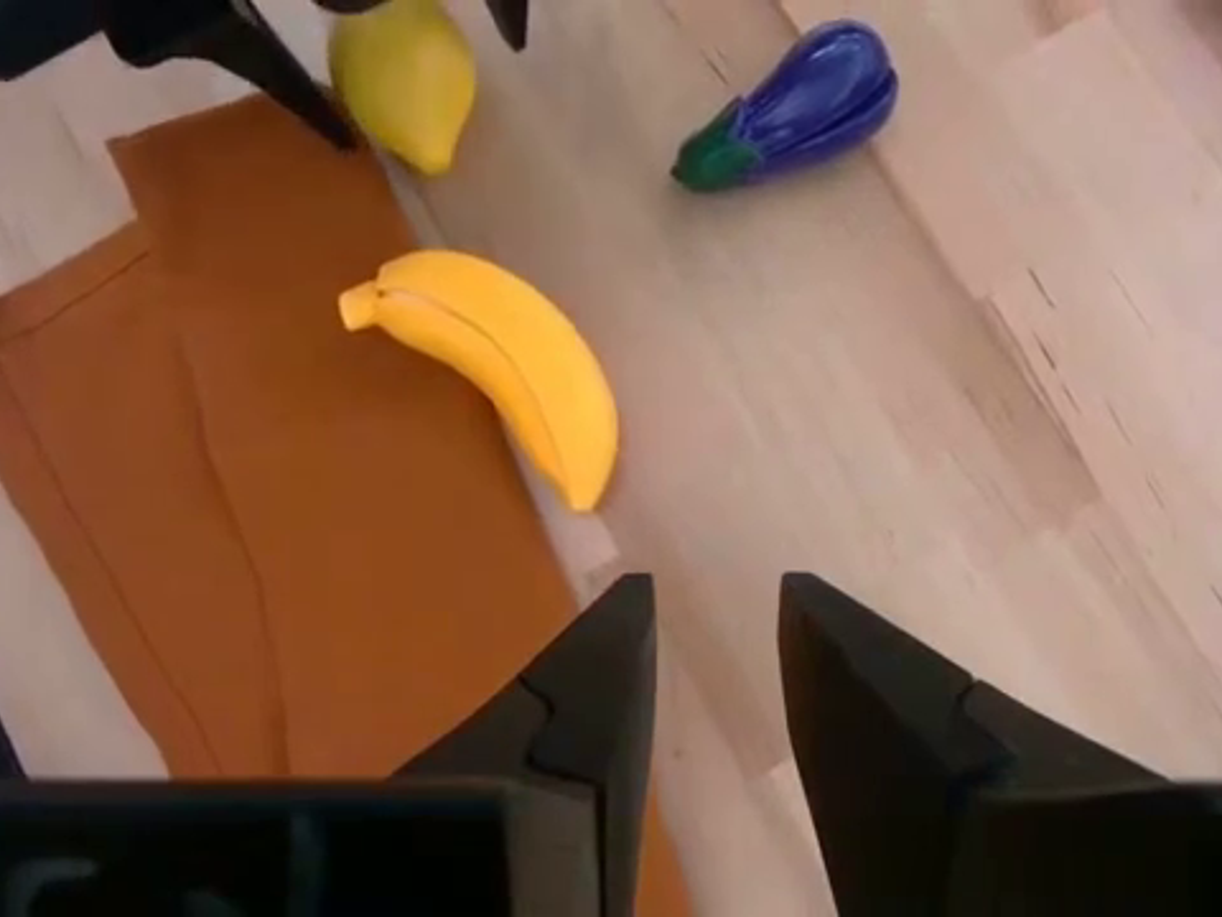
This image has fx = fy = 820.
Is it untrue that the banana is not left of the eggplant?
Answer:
yes
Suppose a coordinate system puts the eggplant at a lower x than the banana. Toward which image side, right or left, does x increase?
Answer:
left
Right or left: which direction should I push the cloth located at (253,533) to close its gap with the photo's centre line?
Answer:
right
